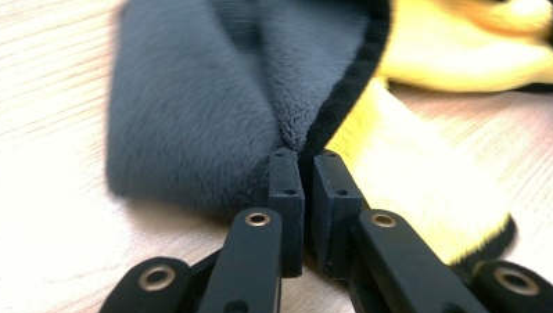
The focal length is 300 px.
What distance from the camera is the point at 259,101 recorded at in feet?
0.35

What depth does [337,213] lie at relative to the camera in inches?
2.95

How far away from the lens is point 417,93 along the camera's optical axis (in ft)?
0.55

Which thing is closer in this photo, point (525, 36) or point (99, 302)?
point (99, 302)

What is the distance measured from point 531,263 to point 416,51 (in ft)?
0.35

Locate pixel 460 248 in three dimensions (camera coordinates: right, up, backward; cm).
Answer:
(6.1, -3.1, -10.0)

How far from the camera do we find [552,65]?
0.533 feet

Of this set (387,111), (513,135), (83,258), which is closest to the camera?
(83,258)

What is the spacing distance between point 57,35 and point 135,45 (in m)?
0.07

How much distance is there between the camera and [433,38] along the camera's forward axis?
162 mm

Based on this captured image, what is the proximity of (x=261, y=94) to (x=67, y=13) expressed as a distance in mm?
128

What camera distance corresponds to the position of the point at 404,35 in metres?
0.16

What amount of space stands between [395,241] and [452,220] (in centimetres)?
5.5

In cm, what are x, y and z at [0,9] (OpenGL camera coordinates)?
(-14.1, 7.5, -15.1)

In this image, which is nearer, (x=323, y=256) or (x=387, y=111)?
(x=323, y=256)

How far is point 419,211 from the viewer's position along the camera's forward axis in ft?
0.34

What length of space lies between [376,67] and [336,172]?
0.208 feet

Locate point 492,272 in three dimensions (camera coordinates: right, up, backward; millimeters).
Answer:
(40, -21, -56)

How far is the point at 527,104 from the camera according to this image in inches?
6.96

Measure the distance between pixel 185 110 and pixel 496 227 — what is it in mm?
116

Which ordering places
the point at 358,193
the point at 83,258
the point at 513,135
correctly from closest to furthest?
1. the point at 358,193
2. the point at 83,258
3. the point at 513,135

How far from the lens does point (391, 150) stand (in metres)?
0.12

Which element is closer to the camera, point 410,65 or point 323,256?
point 323,256
